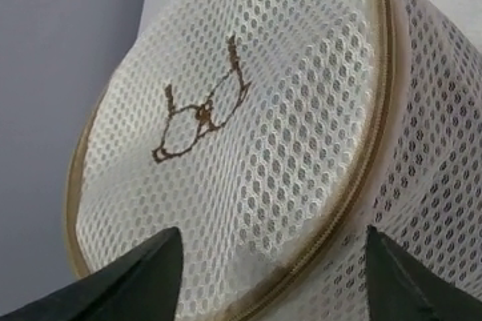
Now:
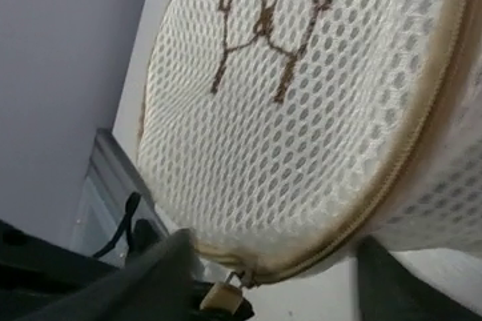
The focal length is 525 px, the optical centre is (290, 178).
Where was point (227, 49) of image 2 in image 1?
moved
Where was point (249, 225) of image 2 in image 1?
moved
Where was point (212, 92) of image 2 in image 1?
moved
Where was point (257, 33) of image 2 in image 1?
moved
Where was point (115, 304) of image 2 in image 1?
on the gripper
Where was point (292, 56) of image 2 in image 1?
moved
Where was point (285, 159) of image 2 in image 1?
moved
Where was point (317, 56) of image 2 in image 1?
moved
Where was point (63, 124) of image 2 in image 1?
[55, 213]
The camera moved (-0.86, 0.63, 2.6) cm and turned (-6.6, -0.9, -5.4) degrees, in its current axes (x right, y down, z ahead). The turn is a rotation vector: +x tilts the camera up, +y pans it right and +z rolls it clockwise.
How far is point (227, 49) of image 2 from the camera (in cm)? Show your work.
Match in image 1: it moved, so can't triangulate
Depth by eye ≈ 16.3 cm
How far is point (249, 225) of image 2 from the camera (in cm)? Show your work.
Match in image 1: it moved, so can't triangulate
Depth by eye ≈ 14.8 cm
